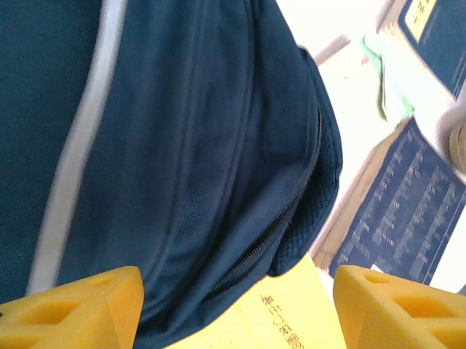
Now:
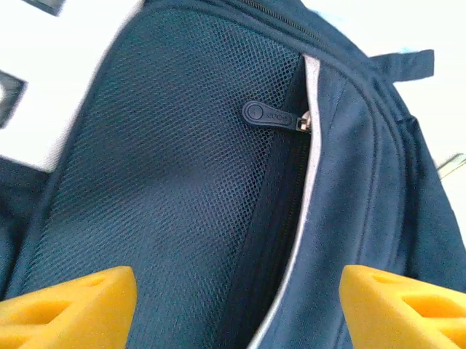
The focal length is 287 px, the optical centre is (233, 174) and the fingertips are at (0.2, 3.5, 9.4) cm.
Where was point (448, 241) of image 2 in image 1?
[285, 56]
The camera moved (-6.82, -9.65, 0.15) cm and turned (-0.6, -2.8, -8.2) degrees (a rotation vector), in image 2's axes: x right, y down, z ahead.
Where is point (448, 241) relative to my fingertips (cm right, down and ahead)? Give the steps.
Same point in image 1: (285, 56)
Lens distortion: small
Without the rotation = (285, 56) rotated by (0.6, 2.8, 8.2) degrees = (317, 61)
Parallax in y = 61 − 241 = -180 px
Pixels from centre = 61 − 174 = -113 px
Depth = (focal length × move down − pixels from centre × move ahead) / parallax = (287 × (-9.65) − (-113) × 0.15) / (-180) = (-2769.55 − (-16.95)) / (-180) = -2752.6 / (-180) = 15.3 cm
Right of the camera = (x − centre x) × depth / focal length = (448 − 233) × 15.3 / 287 = 11.5 cm
Down from the camera = (y − centre y) × depth / focal length = (241 − 174) × 15.3 / 287 = 3.6 cm
Offset = (right, down, depth) − fingertips = (11.5, 3.6, 15.3) − (0.2, 3.5, 9.4) = (11.3, 0.1, 5.9) cm
Between the fingers? no
